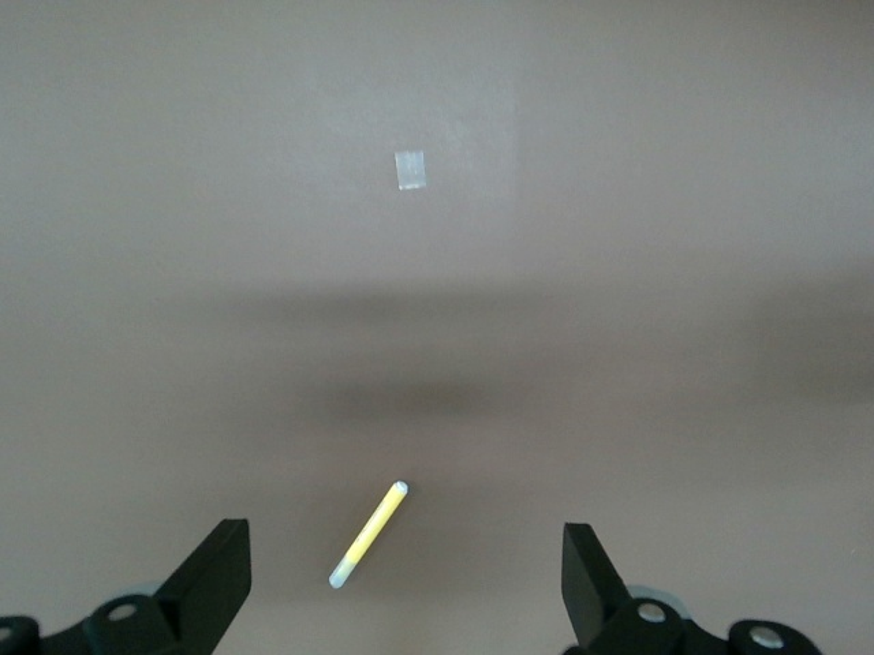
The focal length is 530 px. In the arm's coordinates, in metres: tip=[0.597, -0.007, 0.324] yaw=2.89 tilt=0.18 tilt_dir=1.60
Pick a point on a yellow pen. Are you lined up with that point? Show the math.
Yellow pen: at (369, 534)
Where the gripper would land: (411, 310)
Error right in the picture ≈ -0.051 m
Error up in the picture ≈ -0.225 m
Picture right, in the arm's axes = (cos(yaw), sin(yaw)) = (cos(2.89), sin(2.89)) = (-0.969, 0.249)
Picture up, in the arm's axes = (-sin(yaw), cos(yaw)) = (-0.249, -0.969)
Move = error right × picture right + error up × picture up = -0.051 × (-0.969, 0.249) + (-0.225) × (-0.249, -0.969) = (0.105, 0.205) m
Goal = tip + move = (0.597, -0.007) + (0.105, 0.205) = (0.702, 0.198) m
Distance to move = √(0.105² + 0.205²) = 0.230 m
Lined up (within 0.02 m)? 0.230 ≥ 0.02, so no
